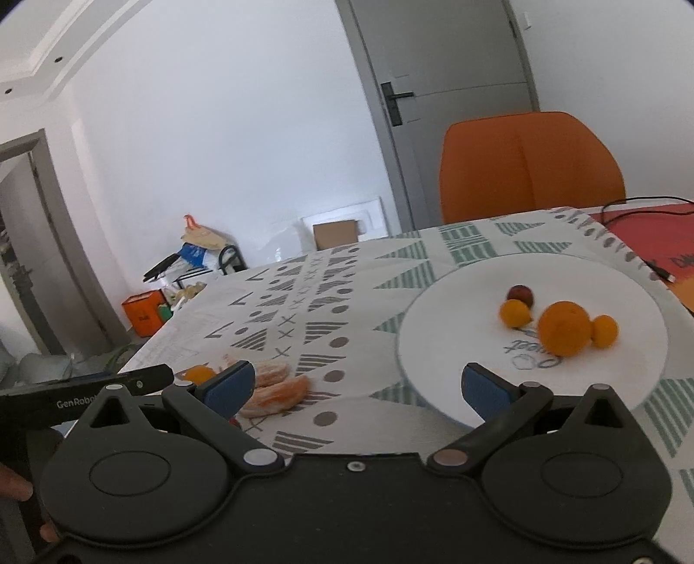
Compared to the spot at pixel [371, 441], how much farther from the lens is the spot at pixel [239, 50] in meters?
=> 1.14 m
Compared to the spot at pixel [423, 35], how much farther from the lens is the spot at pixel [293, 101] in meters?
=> 0.25 m
